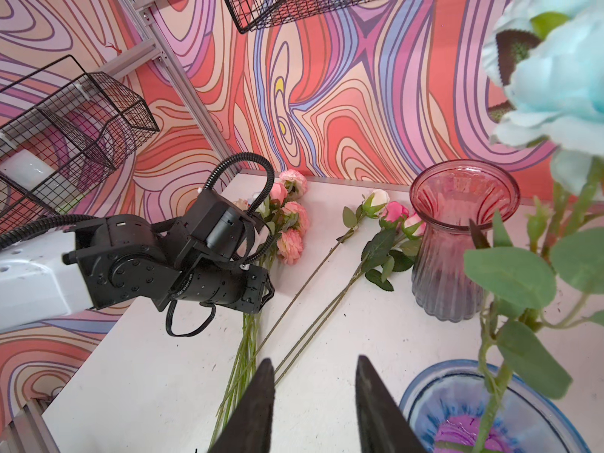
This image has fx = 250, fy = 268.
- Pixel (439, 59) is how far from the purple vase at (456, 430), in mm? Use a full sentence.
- Taking depth into account, the purple vase at (456, 430) and pixel (439, 59) are 467 millimetres apart.
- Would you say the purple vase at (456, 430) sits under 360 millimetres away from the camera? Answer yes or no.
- yes
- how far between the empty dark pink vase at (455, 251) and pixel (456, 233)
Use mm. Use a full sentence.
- The 3D distance between the empty dark pink vase at (455, 251) and pixel (456, 233) comes to 53 millimetres.
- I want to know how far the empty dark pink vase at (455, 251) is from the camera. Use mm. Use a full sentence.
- The photo places the empty dark pink vase at (455, 251) at a depth of 286 millimetres.
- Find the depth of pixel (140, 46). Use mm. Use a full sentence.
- The z-distance from the camera to pixel (140, 46) is 615 millimetres.
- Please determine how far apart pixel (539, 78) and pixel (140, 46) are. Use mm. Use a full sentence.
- The segment joining pixel (539, 78) and pixel (140, 46) has a length of 790 millimetres.
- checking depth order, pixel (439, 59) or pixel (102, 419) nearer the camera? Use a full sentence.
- Between pixel (102, 419) and pixel (439, 59), the nearer to the camera turns out to be pixel (439, 59).
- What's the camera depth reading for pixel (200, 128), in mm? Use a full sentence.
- The depth of pixel (200, 128) is 790 millimetres.
